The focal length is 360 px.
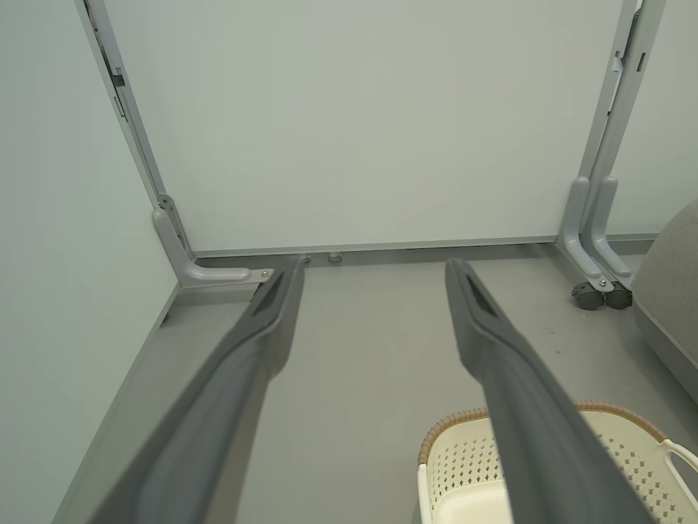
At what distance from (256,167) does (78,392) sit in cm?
51.3

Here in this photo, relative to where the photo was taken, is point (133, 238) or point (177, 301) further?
point (177, 301)

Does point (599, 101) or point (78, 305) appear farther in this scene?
point (599, 101)

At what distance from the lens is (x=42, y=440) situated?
0.426 m

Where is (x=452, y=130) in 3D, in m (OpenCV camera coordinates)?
(0.220, -0.278, 0.733)

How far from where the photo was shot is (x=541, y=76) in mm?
670

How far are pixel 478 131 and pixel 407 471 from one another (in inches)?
25.66

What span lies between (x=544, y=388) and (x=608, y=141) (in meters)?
0.906

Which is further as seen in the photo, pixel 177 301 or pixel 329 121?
pixel 177 301

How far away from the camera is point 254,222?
861 millimetres

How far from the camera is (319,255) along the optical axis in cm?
101.0

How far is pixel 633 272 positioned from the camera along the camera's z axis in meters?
0.790

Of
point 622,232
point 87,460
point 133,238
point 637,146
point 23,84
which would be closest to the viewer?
point 23,84

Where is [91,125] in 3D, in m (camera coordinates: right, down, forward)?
(-0.398, -0.212, 0.547)

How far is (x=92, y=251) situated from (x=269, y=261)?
1.415 feet

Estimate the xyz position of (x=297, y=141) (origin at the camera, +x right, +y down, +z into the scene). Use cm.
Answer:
(-10.9, -25.6, 75.0)

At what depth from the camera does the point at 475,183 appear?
0.800 meters

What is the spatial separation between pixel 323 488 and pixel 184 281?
517 mm

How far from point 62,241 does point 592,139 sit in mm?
983

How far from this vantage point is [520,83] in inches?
26.65

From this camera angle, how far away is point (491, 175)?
787mm

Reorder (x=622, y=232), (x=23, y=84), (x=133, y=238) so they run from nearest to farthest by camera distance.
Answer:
(x=23, y=84)
(x=133, y=238)
(x=622, y=232)

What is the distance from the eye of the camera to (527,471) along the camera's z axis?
6.0 centimetres
